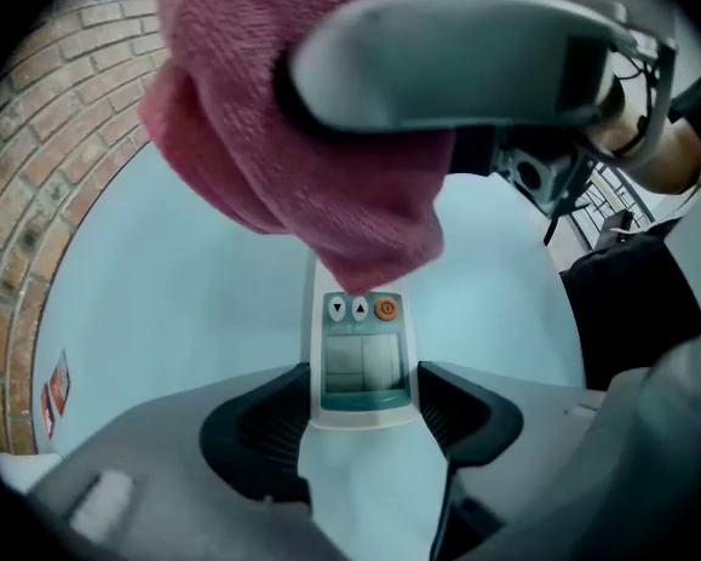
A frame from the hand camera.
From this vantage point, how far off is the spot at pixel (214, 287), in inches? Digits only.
4.8
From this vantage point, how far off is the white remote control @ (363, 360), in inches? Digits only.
2.8
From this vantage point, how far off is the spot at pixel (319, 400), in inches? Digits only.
2.6
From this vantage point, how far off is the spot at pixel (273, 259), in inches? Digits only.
5.2
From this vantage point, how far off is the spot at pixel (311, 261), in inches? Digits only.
5.3
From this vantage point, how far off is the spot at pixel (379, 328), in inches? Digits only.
3.0
